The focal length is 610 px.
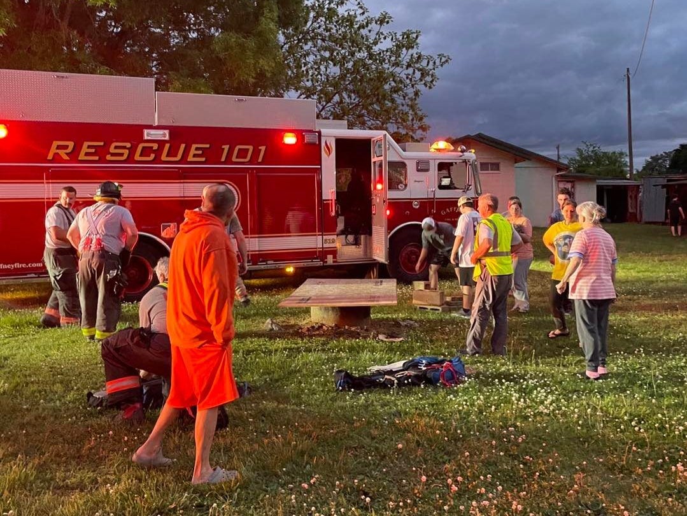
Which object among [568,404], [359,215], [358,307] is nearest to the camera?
[568,404]

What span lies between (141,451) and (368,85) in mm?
19785

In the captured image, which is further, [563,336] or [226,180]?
[226,180]

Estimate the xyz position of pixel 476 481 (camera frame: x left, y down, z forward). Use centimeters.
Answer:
(-77, 129, 349)

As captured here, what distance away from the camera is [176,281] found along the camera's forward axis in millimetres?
3408

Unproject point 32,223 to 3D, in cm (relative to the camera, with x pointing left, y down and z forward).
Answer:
(474, -53, 924)

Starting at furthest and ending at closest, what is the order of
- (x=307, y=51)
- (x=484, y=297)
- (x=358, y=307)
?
(x=307, y=51), (x=358, y=307), (x=484, y=297)

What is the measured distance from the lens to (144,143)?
9.80m

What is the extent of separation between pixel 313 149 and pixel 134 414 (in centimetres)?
744

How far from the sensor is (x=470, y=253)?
26.6 feet

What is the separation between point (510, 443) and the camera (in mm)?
4004

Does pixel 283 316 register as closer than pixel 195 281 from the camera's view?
No

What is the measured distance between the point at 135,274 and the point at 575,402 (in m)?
7.61

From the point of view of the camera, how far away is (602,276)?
5.38 metres

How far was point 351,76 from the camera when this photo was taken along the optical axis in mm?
21859

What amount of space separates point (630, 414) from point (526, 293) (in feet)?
14.6

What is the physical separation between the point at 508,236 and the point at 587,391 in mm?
1783

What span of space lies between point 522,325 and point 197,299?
5574 millimetres

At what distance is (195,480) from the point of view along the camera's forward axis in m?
3.42

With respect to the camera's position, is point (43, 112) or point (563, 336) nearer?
point (563, 336)

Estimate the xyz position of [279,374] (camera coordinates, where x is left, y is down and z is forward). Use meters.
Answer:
(0.60, 1.08, 5.62)

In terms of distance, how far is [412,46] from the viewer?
73.9ft

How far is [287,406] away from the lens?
15.6 ft
